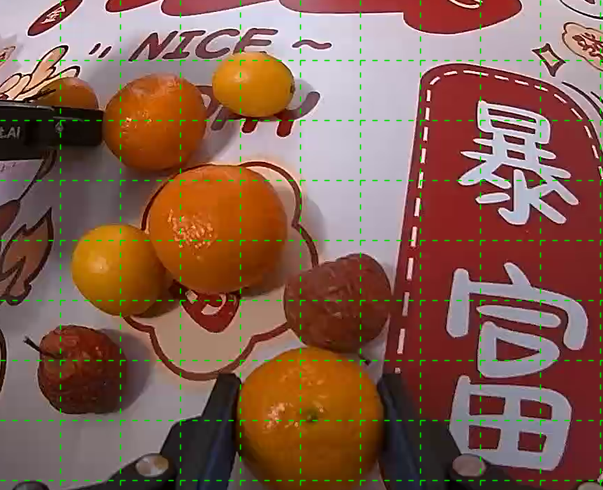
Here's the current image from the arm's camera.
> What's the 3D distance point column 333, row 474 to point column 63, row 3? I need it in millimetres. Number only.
442
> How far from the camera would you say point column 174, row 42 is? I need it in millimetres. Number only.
239
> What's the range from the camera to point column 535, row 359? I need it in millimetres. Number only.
126
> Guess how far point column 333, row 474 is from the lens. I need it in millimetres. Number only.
87
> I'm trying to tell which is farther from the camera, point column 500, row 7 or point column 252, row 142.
point column 500, row 7
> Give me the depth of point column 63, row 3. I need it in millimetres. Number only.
320
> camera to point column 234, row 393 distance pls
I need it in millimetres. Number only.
103
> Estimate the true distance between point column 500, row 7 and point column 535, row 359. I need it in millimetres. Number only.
233
